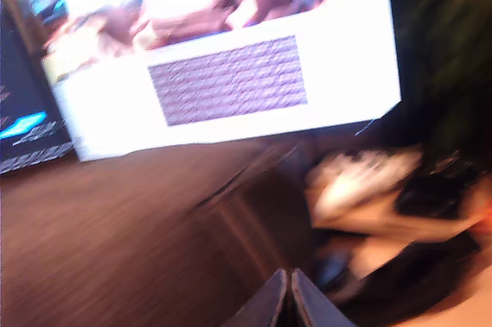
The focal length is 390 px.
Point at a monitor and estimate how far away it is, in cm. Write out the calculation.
Location: (150, 68)
Opposite edges: (47, 75), (398, 75)
Size in pixels = 398 - 47 = 351 px
Real size ≈ 56.3 cm
Depth = focal length * real size / size in pixels = 390 * 56.3 / 351 = 62.6 cm
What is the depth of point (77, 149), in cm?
70.3
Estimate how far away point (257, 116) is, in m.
0.606
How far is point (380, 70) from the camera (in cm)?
53.4
